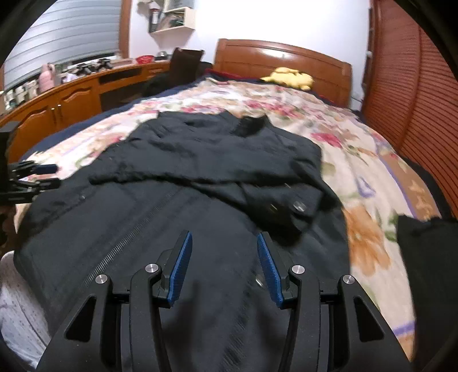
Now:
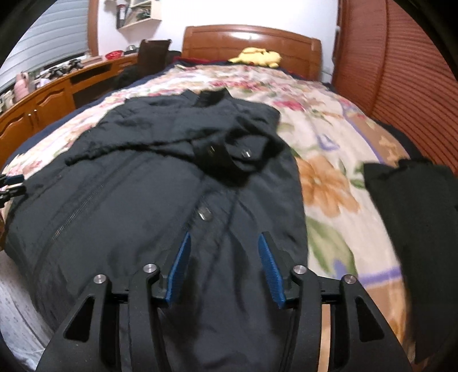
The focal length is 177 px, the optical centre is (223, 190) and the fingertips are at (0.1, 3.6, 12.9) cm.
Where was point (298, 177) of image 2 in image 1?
[347, 238]
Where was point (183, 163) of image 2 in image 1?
[232, 211]
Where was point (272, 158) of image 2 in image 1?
[322, 213]
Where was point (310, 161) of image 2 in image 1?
[351, 212]
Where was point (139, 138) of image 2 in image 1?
[180, 170]
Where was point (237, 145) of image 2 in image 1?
[290, 195]
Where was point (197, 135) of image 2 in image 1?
[249, 178]
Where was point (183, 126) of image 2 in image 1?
[232, 164]
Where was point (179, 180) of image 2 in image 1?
[232, 235]
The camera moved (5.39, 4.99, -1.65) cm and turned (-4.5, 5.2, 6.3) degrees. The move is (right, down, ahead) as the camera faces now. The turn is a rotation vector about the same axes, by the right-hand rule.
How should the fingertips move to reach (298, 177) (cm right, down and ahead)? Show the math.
In image 1: (347, 238)
Lens distortion: too large to triangulate
Depth by eye: about 22.2 cm
Right of the camera: about 10.0 cm
Down from the camera: about -1.7 cm
Offset = (right, down, depth) - fingertips = (10.0, -1.7, 22.2) - (0.1, 3.6, 12.9) = (9.9, -5.3, 9.3) cm
Between the fingers? no
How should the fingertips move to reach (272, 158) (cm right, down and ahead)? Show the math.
In image 1: (322, 213)
Lens distortion: too large to triangulate
Depth by eye: about 25.8 cm
Right of the camera: about 7.4 cm
Down from the camera: about -4.7 cm
Offset = (right, down, depth) - fingertips = (7.4, -4.7, 25.8) - (0.1, 3.6, 12.9) = (7.3, -8.3, 12.9) cm
Between the fingers? no
